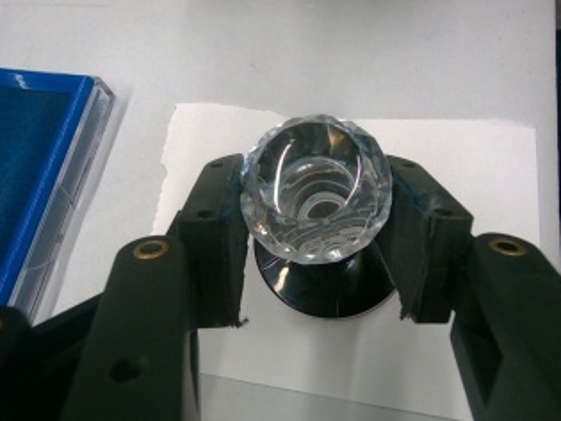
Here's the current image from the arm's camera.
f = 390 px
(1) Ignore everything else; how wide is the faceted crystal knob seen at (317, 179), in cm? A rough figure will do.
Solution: About 4cm
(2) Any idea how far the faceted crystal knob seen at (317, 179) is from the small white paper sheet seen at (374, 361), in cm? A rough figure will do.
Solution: About 7cm
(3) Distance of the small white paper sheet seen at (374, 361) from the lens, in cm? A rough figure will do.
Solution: About 13cm
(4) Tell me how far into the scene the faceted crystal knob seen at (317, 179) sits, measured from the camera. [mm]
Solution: About 98mm
